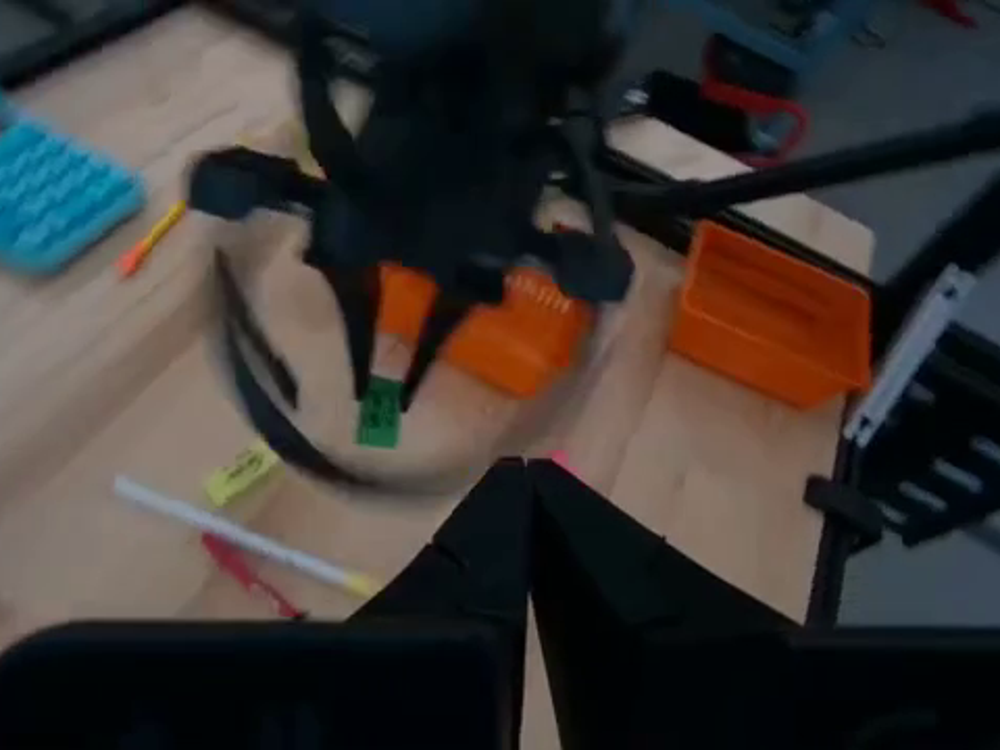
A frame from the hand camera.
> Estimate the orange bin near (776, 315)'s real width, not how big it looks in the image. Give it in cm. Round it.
16cm
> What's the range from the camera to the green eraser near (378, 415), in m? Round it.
0.30m
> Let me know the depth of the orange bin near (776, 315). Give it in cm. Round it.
60cm
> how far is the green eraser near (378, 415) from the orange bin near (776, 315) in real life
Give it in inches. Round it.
17in
